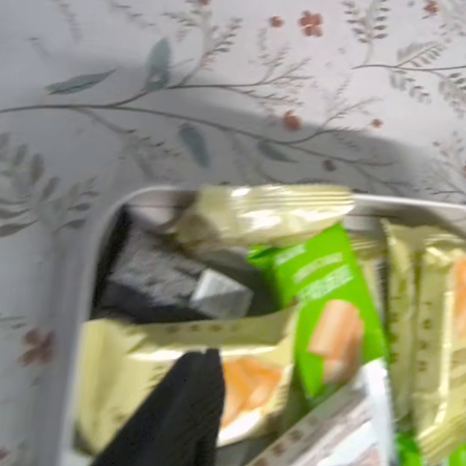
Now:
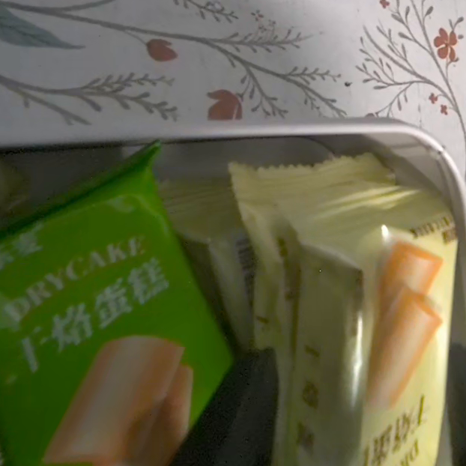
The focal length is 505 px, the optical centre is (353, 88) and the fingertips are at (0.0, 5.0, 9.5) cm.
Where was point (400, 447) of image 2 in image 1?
[464, 364]
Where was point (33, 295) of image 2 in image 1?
[303, 272]
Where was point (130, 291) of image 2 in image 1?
[337, 278]
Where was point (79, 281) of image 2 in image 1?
[319, 269]
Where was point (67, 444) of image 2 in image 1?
[314, 344]
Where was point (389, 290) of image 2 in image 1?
[460, 281]
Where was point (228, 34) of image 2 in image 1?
[359, 158]
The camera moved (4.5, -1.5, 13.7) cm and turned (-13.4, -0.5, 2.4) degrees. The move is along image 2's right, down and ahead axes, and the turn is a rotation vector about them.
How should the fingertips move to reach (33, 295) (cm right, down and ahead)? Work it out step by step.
Match in image 1: (303, 272)
Lens distortion: small
Without the rotation = (303, 272) rotated by (13.4, 0.5, -2.4) degrees = (315, 148)
Parallax in x = 315 − 33 = 282 px
Pixels from centre = 315 − 353 = -38 px
Depth = (focal length × move right − pixels from centre × move ahead) ÷ parallax = (505 × 4.5 − (-38) × 13.7) ÷ 282 = (2272.5 − (-520.6)) ÷ 282 = 2793.1 ÷ 282 = 9.9 cm
Right of the camera ≈ -6.3 cm
Down from the camera ≈ 3.8 cm
Offset = (right, down, depth) − fingertips = (-6.3, 3.8, 9.9) − (0.0, 5.0, 9.5) = (-6.3, -1.2, 0.4) cm
Between the fingers? no
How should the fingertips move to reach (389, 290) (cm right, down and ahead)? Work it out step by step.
Match in image 1: (460, 281)
Lens distortion: small, but non-square pixels can throw off triangulation
Depth ≈ 10.0 cm
Right of the camera ≈ 0.7 cm
Down from the camera ≈ 3.7 cm
Offset = (right, down, depth) − fingertips = (0.7, 3.7, 10.0) − (0.0, 5.0, 9.5) = (0.7, -1.3, 0.5) cm
Between the fingers? maybe
